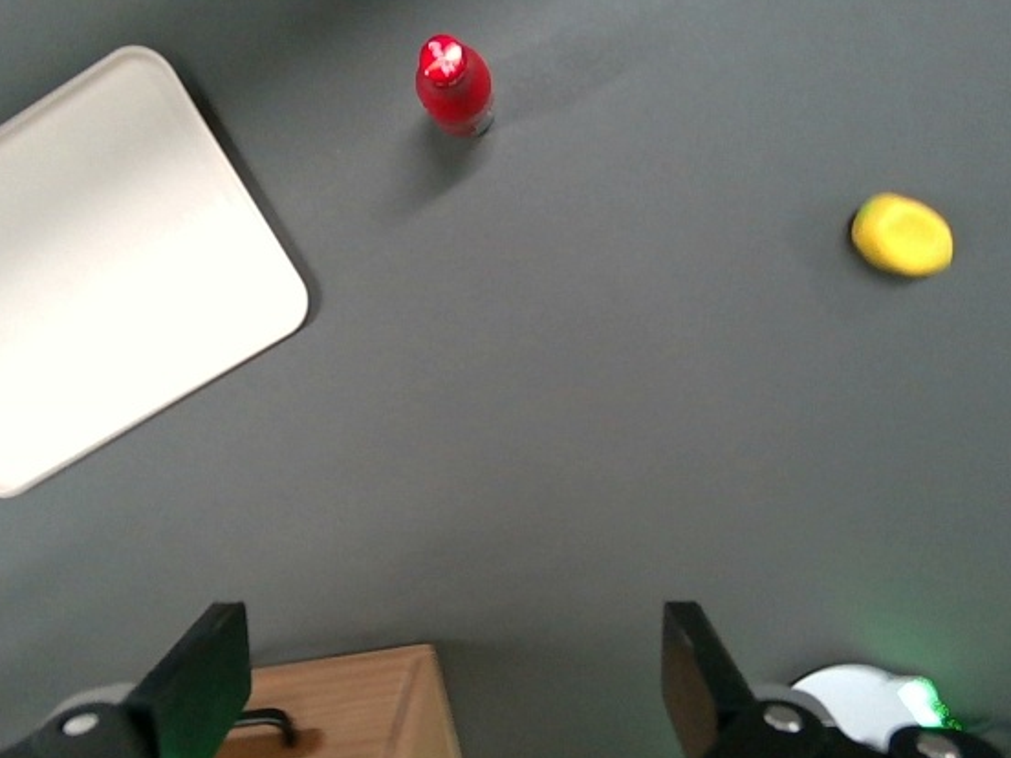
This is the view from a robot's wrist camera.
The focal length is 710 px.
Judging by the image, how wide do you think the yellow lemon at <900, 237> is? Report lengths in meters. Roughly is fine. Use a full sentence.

From the image, the width of the yellow lemon at <900, 237> is estimated at 0.08 meters.

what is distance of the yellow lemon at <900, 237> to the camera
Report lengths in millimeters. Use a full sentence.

Looking through the camera, the yellow lemon at <900, 237> is about 571 millimeters away.

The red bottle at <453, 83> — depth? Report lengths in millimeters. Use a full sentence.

The red bottle at <453, 83> lies at roughly 426 millimeters from the camera.

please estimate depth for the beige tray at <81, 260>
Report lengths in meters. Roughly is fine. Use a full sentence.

The camera is separated from the beige tray at <81, 260> by 0.63 meters.

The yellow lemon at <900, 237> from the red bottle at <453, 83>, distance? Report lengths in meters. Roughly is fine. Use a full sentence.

A string stretched from the yellow lemon at <900, 237> to the red bottle at <453, 83> would measure 0.39 meters.

